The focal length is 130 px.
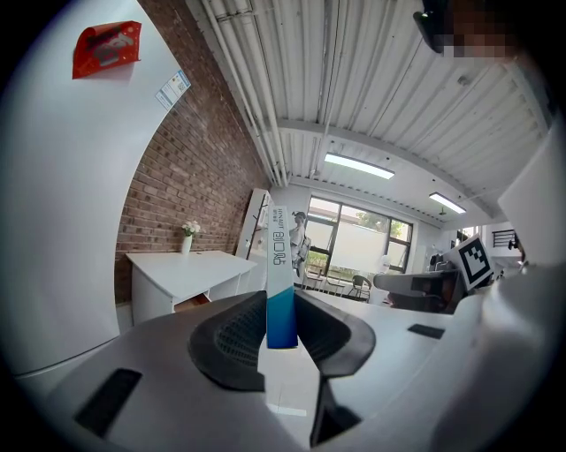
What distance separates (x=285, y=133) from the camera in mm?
2120

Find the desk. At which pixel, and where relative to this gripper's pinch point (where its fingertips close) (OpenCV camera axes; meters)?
(181, 270), offset (-0.671, 0.250, 0.655)

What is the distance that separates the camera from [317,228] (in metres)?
3.789

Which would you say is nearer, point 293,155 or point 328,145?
point 328,145

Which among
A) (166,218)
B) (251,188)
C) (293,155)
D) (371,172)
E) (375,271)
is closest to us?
(166,218)

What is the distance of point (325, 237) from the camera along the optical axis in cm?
373.4

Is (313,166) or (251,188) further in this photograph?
(313,166)

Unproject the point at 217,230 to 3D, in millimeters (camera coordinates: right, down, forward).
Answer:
(-832, 66, 1713)

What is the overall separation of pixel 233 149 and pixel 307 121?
3.949 ft

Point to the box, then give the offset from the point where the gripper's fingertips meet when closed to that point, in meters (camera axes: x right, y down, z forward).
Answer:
[280, 274], offset (-0.007, -0.013, -0.005)

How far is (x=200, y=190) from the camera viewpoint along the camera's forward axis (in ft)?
4.006

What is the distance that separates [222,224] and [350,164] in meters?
2.195

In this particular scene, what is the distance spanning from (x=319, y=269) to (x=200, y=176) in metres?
3.555

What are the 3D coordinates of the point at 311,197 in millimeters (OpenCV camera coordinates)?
(956, -859, 3867)

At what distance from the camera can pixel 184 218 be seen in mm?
1099

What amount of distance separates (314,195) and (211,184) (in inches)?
120.81

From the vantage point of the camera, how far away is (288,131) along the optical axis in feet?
5.959

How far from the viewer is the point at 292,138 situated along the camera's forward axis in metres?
2.213

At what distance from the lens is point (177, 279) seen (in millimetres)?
629
